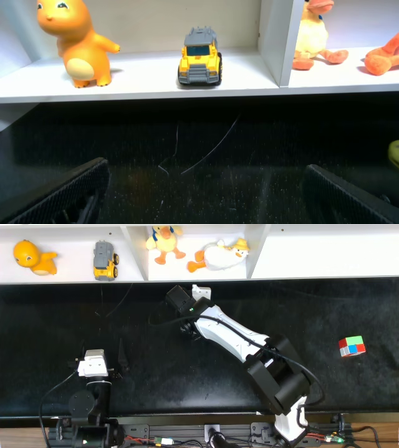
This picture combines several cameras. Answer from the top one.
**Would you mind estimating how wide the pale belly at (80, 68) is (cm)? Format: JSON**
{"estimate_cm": 4.0}

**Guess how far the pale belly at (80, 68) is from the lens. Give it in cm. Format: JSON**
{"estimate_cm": 30.5}

